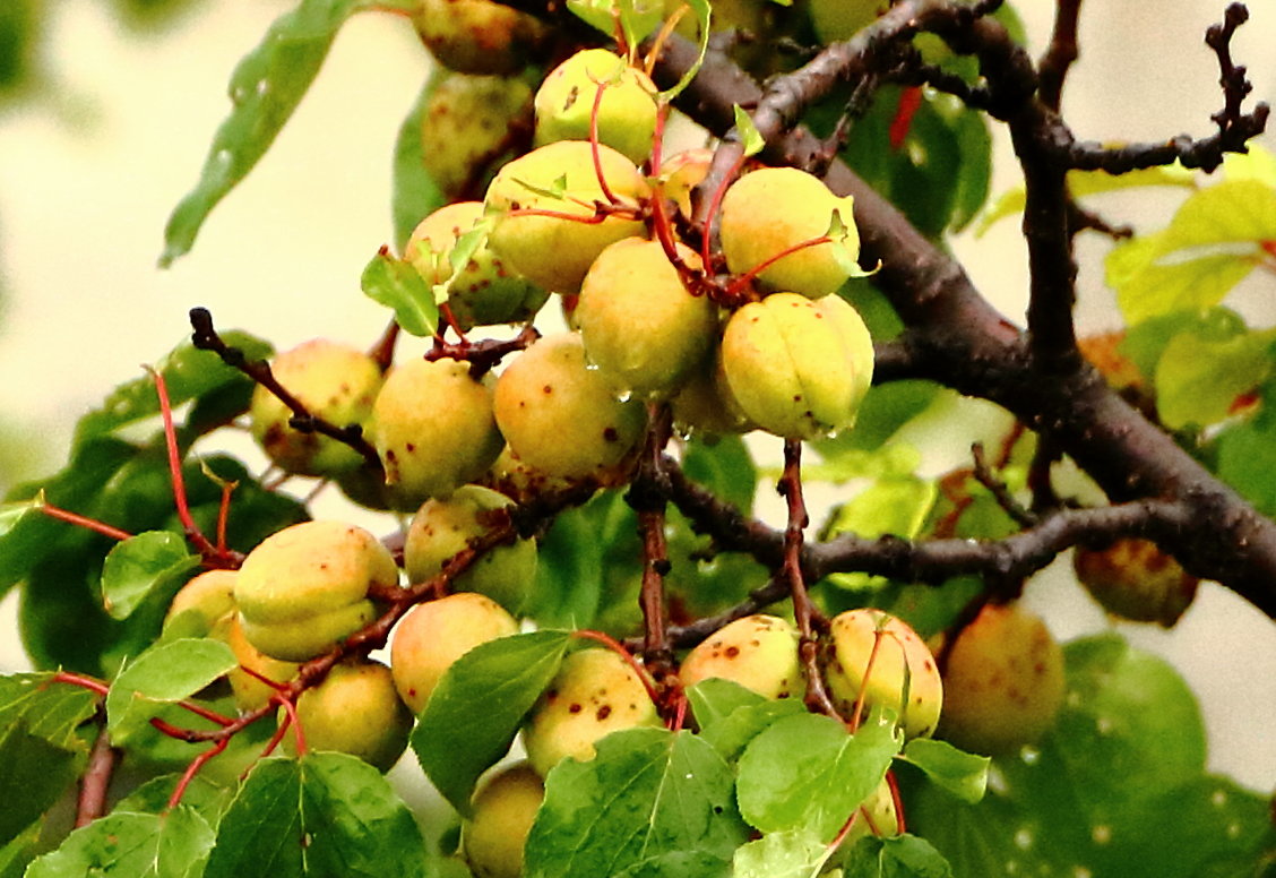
**Question:** How wide is the yellow-green apricot at (x=568, y=208) where the fingers would close on it?
**Answer:** approx. 3.6 centimeters

